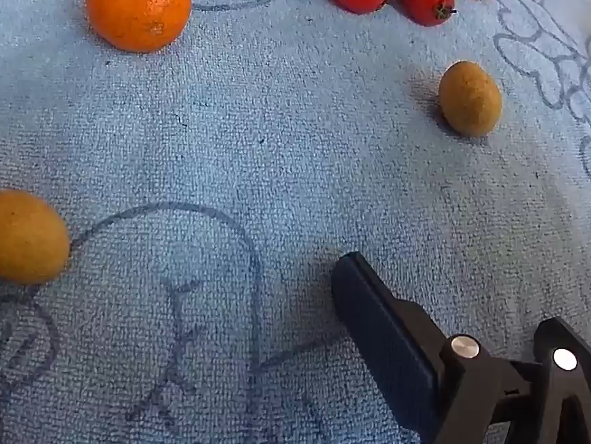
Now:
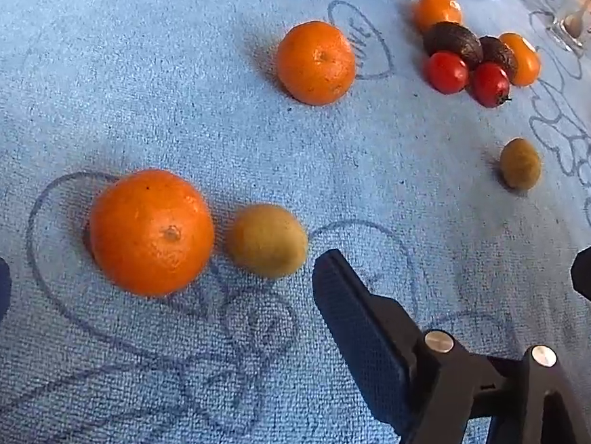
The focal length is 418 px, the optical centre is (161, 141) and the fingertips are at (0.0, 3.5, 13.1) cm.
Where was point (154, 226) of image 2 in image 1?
out of view
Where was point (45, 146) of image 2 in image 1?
out of view
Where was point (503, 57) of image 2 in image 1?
out of view
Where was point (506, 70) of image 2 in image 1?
out of view
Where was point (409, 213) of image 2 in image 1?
[265, 186]
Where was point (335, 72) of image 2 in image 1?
[147, 7]
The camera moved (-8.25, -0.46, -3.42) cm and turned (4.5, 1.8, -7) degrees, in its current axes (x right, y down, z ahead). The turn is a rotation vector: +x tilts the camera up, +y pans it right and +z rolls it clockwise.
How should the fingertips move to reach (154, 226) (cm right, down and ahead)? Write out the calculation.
In image 1: out of view, so can't triangulate
Depth by eye ≈ 11.6 cm
Right of the camera = (x − centre x) × depth / focal length = (154 − 161) × 11.6 / 418 = -0.2 cm
Down from the camera = (y − centre y) × depth / focal length = (226 − 141) × 11.6 / 418 = 2.4 cm
From the fingertips = (right, down, depth) − fingertips = (-0.2, 2.4, 11.6) − (0.0, 3.5, 13.1) = (-0.2, -1.1, -1.5) cm
Between the fingers? maybe
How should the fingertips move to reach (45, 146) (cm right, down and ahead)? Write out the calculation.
In image 1: out of view, so can't triangulate
Depth by eye ≈ 16.2 cm
Right of the camera = (x − centre x) × depth / focal length = (45 − 161) × 16.2 / 418 = -4.5 cm
Down from the camera = (y − centre y) × depth / focal length = (146 − 141) × 16.2 / 418 = 0.2 cm
From the fingertips = (right, down, depth) − fingertips = (-4.5, 0.2, 16.2) − (0.0, 3.5, 13.1) = (-4.5, -3.3, 3.1) cm
Between the fingers? no
